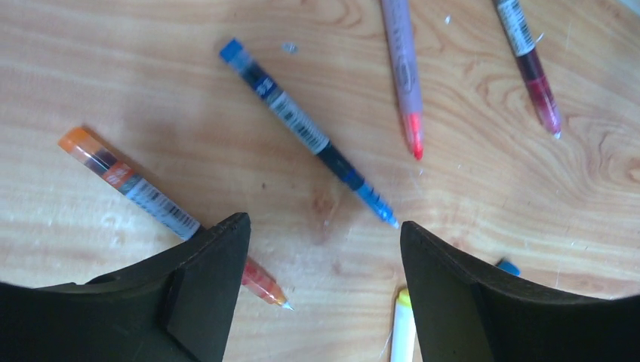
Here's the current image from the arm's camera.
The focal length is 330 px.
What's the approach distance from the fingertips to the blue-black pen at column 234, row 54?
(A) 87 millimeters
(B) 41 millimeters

(B) 41 millimeters

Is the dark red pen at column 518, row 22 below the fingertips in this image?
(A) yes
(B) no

(B) no

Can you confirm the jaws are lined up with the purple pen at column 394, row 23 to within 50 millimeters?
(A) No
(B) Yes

(A) No

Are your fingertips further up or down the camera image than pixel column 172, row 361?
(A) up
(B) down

(A) up

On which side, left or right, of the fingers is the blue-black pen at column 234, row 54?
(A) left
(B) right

(A) left

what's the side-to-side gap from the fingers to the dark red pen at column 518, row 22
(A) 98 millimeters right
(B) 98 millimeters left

(A) 98 millimeters right

